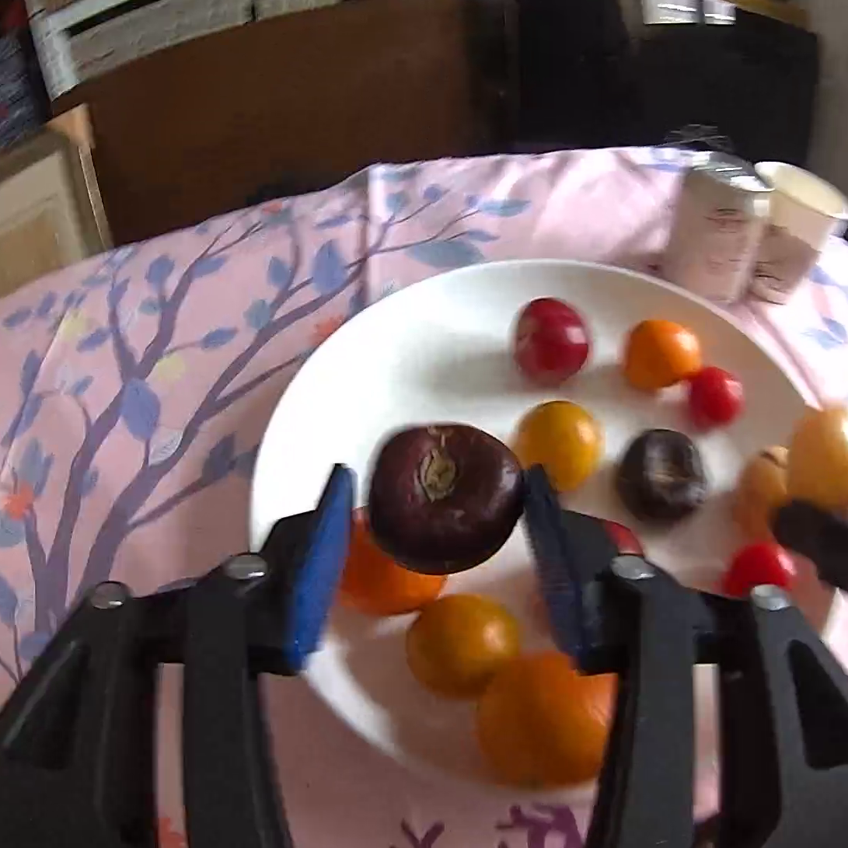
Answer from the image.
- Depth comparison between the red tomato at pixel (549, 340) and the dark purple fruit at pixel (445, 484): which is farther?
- The red tomato
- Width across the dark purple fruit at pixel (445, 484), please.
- 3.6 centimeters
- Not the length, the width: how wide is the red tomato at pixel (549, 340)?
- 3.6 centimeters
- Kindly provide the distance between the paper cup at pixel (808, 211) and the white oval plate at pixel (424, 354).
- 25.3 centimeters
